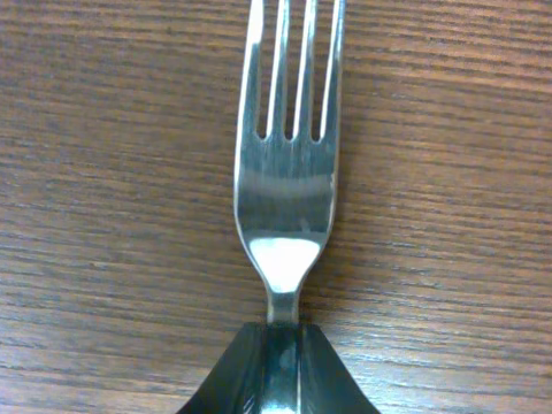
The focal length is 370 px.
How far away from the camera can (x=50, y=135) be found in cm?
9.7

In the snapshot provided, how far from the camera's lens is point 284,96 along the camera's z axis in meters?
0.097

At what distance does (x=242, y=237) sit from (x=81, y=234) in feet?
0.140

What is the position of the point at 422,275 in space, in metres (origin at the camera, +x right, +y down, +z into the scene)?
(0.040, 0.019, 0.101)

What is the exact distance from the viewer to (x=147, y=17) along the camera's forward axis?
0.097m

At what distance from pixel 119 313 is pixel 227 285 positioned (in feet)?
0.097

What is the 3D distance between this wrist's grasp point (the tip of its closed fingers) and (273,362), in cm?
0.5

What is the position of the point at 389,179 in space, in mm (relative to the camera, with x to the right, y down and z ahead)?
(30, -7, 100)

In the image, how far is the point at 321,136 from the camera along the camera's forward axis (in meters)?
0.097

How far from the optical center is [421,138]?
0.326ft

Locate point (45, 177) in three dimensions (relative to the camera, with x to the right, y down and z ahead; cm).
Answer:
(-6.0, -0.8, 9.7)

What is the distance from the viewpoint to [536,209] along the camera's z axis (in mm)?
101

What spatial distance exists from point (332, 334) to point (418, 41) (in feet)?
0.268

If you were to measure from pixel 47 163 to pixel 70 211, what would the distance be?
0.014 m

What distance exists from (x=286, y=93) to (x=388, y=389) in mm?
84

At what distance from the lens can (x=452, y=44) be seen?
3.91 inches

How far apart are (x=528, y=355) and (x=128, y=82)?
0.131 meters

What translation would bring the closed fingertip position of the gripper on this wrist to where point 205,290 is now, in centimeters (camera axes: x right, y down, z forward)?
(-1.9, -1.2, 0.5)

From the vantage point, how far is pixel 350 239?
100 millimetres

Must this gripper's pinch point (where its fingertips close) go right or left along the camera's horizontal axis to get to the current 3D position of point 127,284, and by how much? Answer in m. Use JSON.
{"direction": "left", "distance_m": 0.040}

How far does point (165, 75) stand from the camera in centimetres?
9.7
